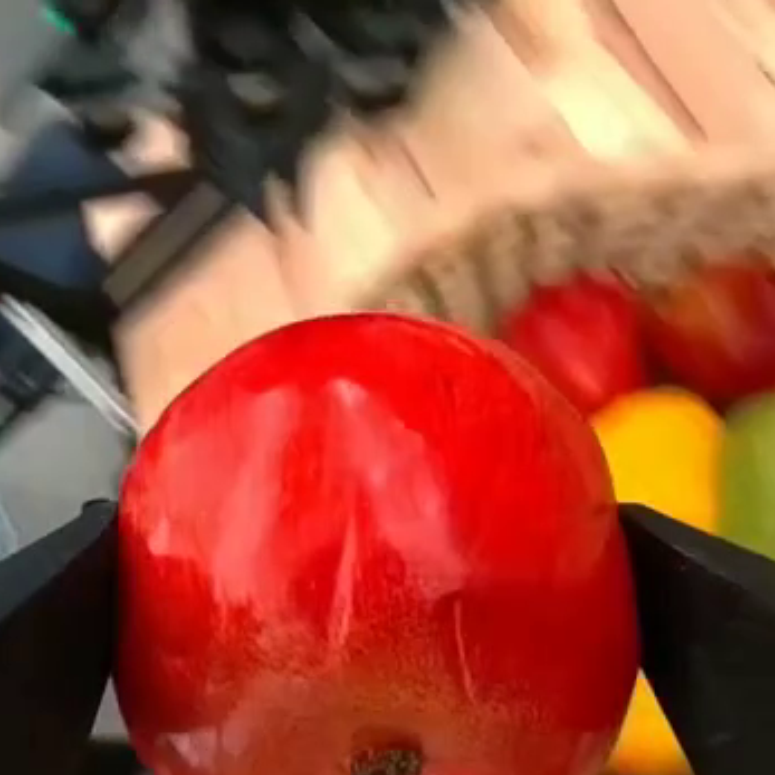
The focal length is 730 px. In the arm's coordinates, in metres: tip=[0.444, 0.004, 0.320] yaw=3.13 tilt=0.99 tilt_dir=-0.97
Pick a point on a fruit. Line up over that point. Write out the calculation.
Fruit: pixel (159, 604)
Where the gripper would land: (379, 528)
Gap right in the picture ≈ -0.009 m
Gap up in the picture ≈ -0.013 m
Picture right, in the arm's axes = (cos(yaw), sin(yaw)) = (cos(3.13), sin(3.13)) = (-1.000, 0.012)
Picture up, in the arm's axes = (-sin(yaw), cos(yaw)) = (-0.012, -1.000)
Move = gap right * picture right + gap up * picture up = -0.009 * (-1.000, 0.012) + (-0.013) * (-0.012, -1.000) = (0.009, 0.013) m
Goal = tip + move = (0.444, 0.004) + (0.009, 0.013) = (0.453, 0.017) m
Distance to move = sqrt(0.009^2 + 0.013^2) = 0.016 m
Lined up before moving (within 0.02 m)? 0.016 < 0.02, so yes
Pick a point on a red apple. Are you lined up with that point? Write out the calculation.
Red apple: pixel (369, 548)
Where the gripper would land: (379, 528)
Gap right in the picture ≈ 0.016 m
Gap up in the picture ≈ -0.009 m
Picture right, in the arm's axes = (cos(yaw), sin(yaw)) = (cos(3.13), sin(3.13)) = (-1.000, 0.012)
Picture up, in the arm's axes = (-sin(yaw), cos(yaw)) = (-0.012, -1.000)
Move = gap right * picture right + gap up * picture up = 0.016 * (-1.000, 0.012) + (-0.009) * (-0.012, -1.000) = (-0.016, 0.009) m
Goal = tip + move = (0.444, 0.004) + (-0.016, 0.009) = (0.428, 0.013) m
Distance to move = sqrt((-0.016)^2 + 0.009^2) = 0.018 m
Lined up (within 0.02 m)? 0.018 < 0.02, so yes
